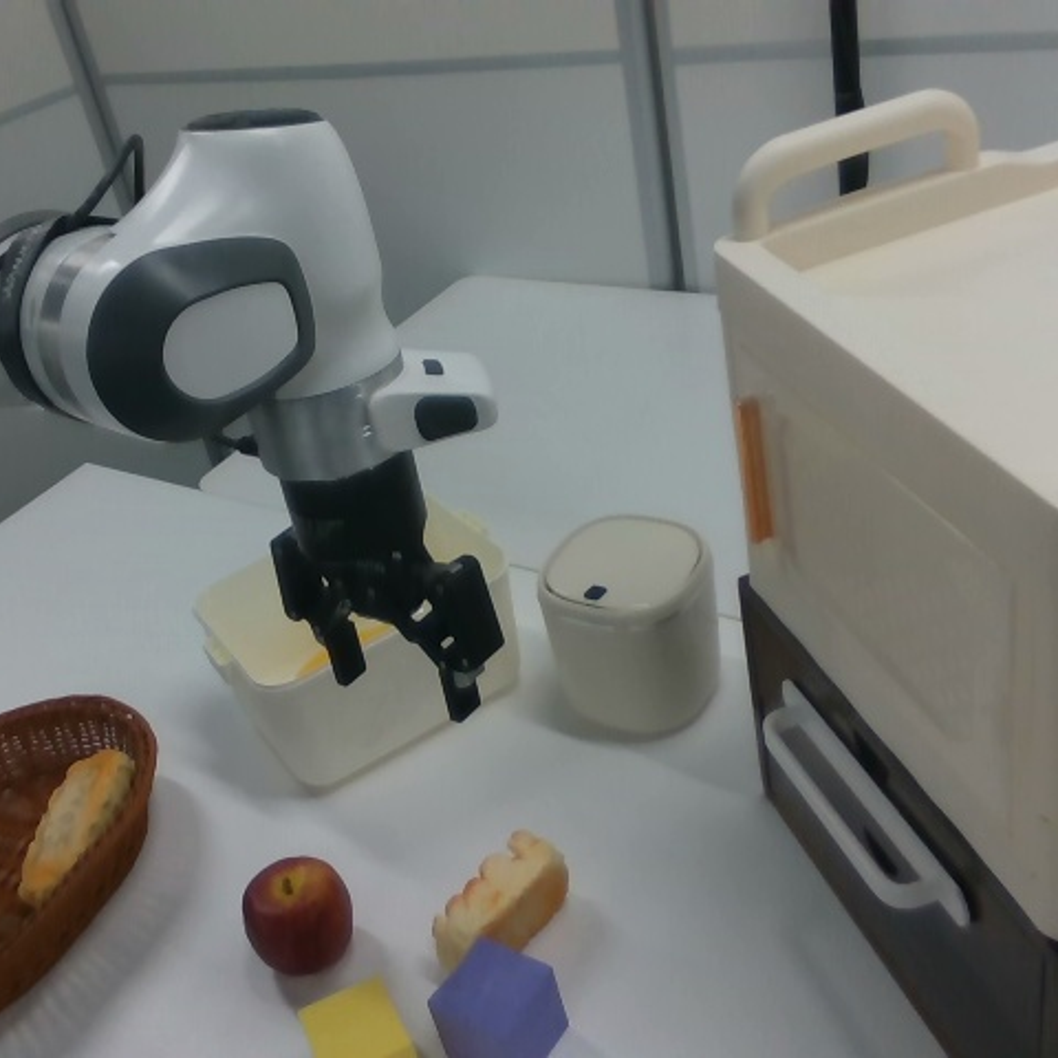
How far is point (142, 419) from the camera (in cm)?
60.0
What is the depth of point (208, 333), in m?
0.591
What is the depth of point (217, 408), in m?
0.609
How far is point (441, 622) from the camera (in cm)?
75.0
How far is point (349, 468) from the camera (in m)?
0.685
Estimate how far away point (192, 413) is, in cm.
60.3
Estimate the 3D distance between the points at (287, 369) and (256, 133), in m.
0.108
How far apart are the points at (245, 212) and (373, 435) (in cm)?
13.3
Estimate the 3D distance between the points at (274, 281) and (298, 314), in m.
0.021
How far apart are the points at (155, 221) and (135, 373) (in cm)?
7.2
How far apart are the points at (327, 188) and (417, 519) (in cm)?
18.8
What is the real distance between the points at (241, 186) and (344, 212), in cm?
5.5
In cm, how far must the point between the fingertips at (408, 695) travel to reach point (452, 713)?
4.7
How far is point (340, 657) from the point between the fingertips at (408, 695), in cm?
4.9
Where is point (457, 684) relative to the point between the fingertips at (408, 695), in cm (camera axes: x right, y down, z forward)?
2.8, -1.2, -4.9
